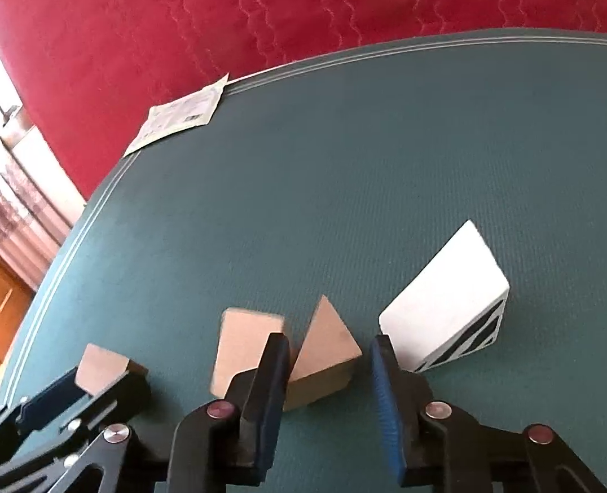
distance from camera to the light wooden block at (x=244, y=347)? roughly 0.133 m
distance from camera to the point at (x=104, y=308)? roughly 0.223 m
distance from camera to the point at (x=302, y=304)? roughly 0.163 m
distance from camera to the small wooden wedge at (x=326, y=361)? roughly 0.113 m
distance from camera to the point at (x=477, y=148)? roughly 0.184 m
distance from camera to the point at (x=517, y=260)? roughly 0.133 m
